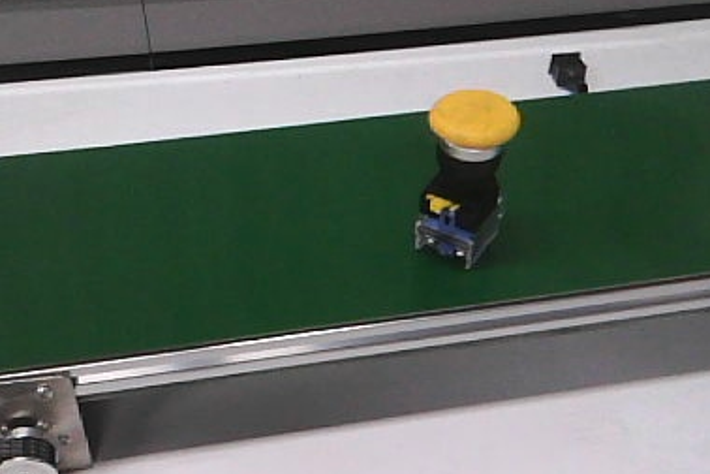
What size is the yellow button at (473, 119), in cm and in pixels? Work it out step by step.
True size ≈ 3.7 cm
Opposite edges: (429, 119), (519, 119)
Size in the image = 519 - 429 = 90 px
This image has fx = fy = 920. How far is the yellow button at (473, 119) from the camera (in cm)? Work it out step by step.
Distance from the camera = focal length * true size / size in the image = 920 * 3.7 / 90 = 37.8 cm
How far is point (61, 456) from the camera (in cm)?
42.2
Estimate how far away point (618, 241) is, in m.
0.438
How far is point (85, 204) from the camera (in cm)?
45.7
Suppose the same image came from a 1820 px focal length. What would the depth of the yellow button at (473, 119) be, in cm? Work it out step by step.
Distance from the camera = focal length * true size / size in the image = 1820 * 3.7 / 90 = 74.8 cm
